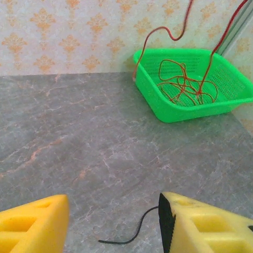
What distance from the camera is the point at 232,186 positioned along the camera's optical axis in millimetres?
536

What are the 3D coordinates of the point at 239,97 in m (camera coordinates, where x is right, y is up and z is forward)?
(0.375, 0.096, 0.721)

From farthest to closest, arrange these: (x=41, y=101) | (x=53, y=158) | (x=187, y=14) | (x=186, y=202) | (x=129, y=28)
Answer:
(x=187, y=14) → (x=129, y=28) → (x=41, y=101) → (x=53, y=158) → (x=186, y=202)

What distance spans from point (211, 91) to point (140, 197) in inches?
20.28

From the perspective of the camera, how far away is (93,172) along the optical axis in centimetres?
45.1

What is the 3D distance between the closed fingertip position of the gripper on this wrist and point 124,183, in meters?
0.37

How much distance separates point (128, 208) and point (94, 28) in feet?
1.54

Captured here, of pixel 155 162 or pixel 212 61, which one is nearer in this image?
pixel 155 162

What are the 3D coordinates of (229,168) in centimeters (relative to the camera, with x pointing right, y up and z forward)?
(27.2, -11.3, 57.1)

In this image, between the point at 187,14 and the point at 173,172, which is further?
the point at 187,14

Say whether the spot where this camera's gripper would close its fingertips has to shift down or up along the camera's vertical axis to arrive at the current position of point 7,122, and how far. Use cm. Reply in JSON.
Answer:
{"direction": "up", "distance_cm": 4.4}

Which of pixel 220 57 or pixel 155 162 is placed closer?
pixel 155 162

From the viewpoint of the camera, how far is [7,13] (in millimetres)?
452

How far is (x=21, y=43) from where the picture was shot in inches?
20.21

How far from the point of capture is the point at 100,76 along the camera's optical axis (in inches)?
26.52

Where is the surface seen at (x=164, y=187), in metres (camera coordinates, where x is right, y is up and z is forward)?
(0.086, -0.139, 0.479)

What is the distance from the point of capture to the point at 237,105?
2.165 ft

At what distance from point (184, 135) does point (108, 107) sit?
23.0 centimetres

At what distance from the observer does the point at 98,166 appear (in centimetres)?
46.4

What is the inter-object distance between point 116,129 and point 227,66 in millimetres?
483

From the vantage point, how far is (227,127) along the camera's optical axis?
68.3 cm

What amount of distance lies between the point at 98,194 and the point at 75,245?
3.99 inches

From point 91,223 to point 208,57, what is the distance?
69.3cm

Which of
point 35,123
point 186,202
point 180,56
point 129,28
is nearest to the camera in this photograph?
point 186,202

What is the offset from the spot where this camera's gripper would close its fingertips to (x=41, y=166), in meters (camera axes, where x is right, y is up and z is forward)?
(-0.174, -0.049, 0.332)

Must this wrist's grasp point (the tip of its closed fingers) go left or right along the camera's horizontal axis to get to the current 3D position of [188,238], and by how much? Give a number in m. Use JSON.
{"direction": "right", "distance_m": 0.024}

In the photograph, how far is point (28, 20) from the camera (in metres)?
0.48
